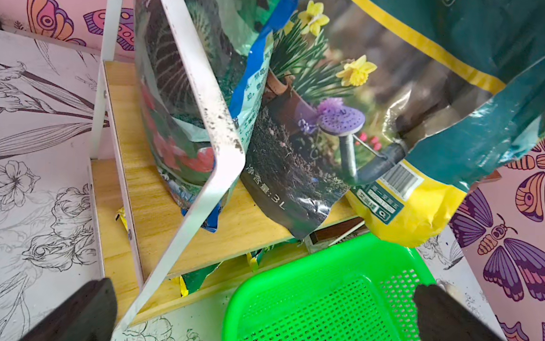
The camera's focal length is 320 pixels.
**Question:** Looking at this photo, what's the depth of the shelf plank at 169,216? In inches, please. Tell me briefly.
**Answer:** In camera coordinates, the shelf plank at 169,216 has a depth of 10.1 inches.

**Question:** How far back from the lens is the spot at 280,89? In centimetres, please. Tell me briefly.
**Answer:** From the lens, the spot at 280,89 is about 23.2 centimetres away.

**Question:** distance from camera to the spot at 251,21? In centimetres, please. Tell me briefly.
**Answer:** The depth of the spot at 251,21 is 13.3 centimetres.

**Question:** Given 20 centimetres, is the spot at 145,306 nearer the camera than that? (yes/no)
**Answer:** No.

